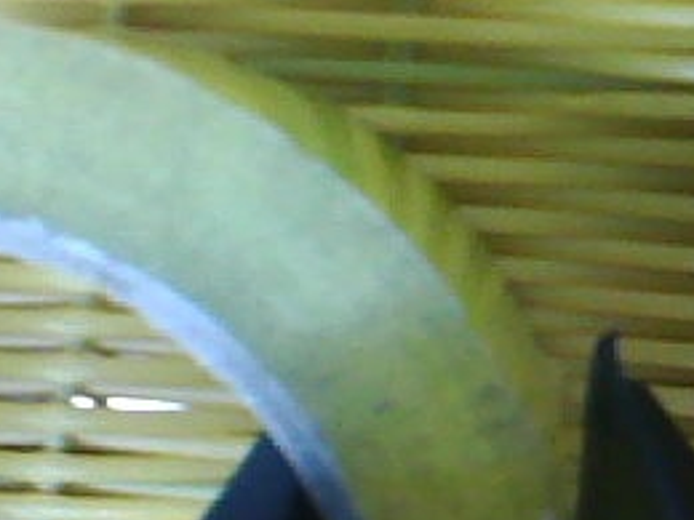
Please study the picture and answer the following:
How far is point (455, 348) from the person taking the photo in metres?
0.094

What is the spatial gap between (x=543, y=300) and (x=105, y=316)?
2.01 inches

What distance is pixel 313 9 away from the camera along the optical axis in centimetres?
14.6

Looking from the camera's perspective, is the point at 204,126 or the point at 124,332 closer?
the point at 204,126

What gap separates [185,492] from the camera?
6.23 inches

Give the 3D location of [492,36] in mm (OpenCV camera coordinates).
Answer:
(16, -25, 143)

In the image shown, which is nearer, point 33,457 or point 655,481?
point 655,481

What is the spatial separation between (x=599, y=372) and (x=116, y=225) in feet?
0.173

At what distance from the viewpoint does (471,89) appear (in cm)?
14.5

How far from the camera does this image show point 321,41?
0.147 meters

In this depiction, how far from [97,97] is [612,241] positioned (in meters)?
0.072

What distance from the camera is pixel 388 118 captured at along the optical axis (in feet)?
0.478

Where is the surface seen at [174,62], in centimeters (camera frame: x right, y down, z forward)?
(-1.2, -1.4, 9.6)

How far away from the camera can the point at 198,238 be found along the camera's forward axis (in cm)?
9.1

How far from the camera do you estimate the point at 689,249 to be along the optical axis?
14.3 centimetres
